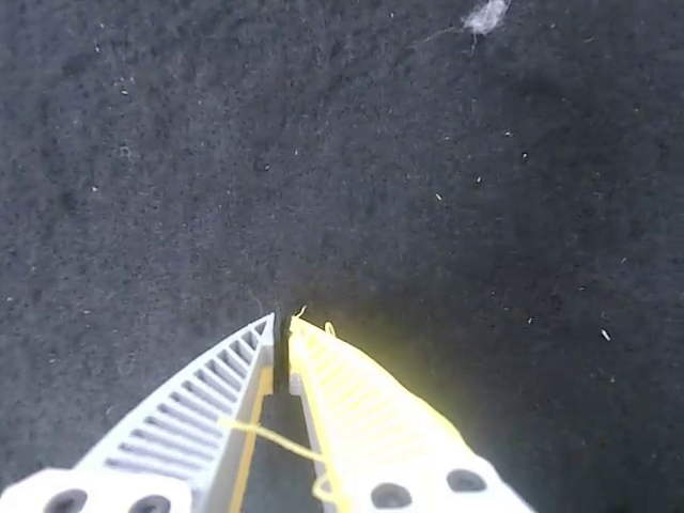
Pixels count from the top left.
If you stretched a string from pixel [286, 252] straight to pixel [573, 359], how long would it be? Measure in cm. The actual distance between pixel [286, 252] and pixel [573, 359] is close to 8.6 centimetres.
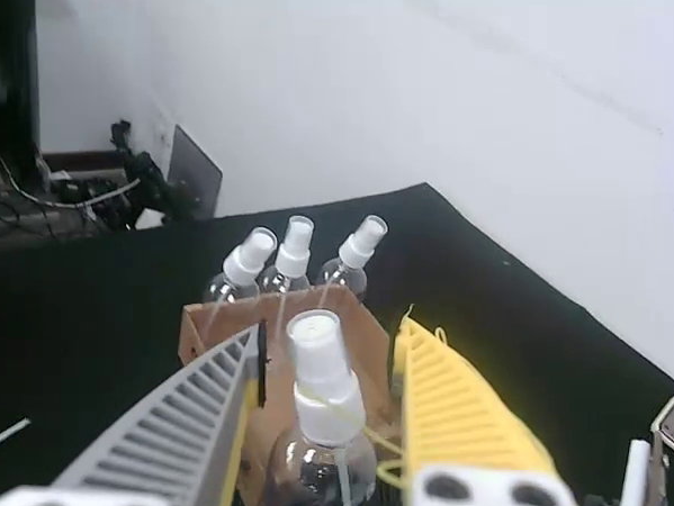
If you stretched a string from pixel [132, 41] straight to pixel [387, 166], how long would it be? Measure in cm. The actual distance between pixel [132, 41] and pixel [387, 166] is close to 138.4 centimetres.
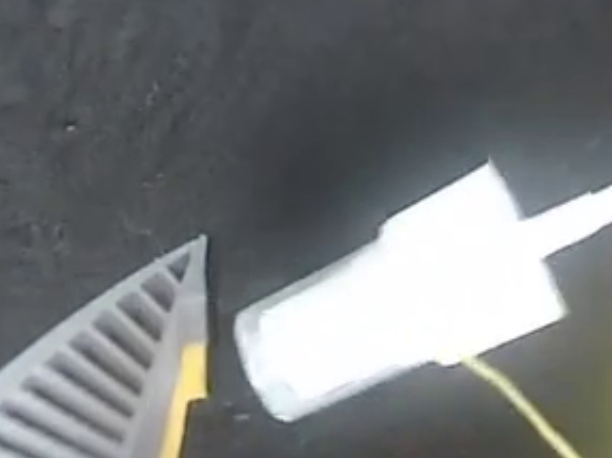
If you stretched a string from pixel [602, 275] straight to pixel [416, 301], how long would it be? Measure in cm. The actual distance between pixel [602, 275] and pixel [416, 301] is close to 3.9 centimetres.
